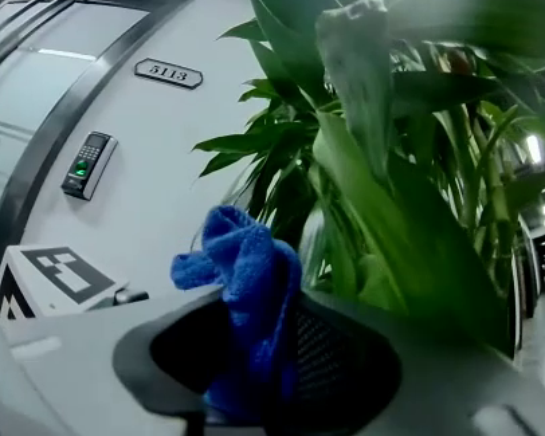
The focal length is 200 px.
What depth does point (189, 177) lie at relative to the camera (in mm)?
522

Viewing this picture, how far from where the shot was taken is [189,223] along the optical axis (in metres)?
0.49

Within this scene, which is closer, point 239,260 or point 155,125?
point 239,260

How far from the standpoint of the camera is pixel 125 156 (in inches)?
18.06

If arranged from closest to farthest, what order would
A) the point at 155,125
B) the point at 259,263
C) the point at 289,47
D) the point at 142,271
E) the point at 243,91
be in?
the point at 259,263, the point at 289,47, the point at 142,271, the point at 155,125, the point at 243,91

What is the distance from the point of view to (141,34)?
54.0 cm

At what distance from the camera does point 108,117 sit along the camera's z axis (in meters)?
0.46

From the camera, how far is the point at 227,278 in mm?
98

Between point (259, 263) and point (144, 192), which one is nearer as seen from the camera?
point (259, 263)

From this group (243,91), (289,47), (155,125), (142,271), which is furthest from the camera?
(243,91)

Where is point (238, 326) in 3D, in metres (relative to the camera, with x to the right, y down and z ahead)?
(-0.015, 0.051, 0.090)

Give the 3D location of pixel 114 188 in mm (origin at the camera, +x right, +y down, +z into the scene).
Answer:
(-404, -65, 432)

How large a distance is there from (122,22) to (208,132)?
0.91 m

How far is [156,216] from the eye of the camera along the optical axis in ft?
1.51

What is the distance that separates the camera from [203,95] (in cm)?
60.5

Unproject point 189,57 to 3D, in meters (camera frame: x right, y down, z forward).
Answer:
(-0.336, -0.648, 0.627)

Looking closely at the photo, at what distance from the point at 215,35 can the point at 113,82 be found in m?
0.56

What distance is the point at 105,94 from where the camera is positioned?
0.46 meters

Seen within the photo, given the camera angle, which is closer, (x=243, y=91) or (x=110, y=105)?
(x=110, y=105)

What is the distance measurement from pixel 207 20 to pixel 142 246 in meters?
1.14

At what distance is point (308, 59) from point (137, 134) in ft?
1.70

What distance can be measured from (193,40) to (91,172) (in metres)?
0.74

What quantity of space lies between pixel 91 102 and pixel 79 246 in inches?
17.87
